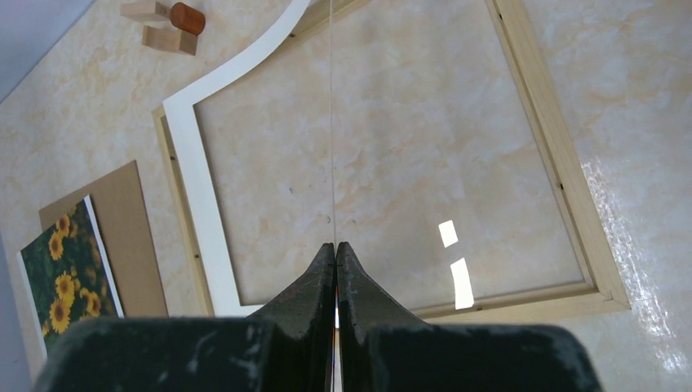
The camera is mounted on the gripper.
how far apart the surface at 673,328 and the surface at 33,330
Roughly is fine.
962 millimetres
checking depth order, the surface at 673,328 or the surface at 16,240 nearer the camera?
the surface at 673,328
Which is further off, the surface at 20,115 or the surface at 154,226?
the surface at 20,115
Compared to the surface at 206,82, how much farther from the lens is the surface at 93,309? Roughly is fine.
140 millimetres
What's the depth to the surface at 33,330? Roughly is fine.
680 millimetres
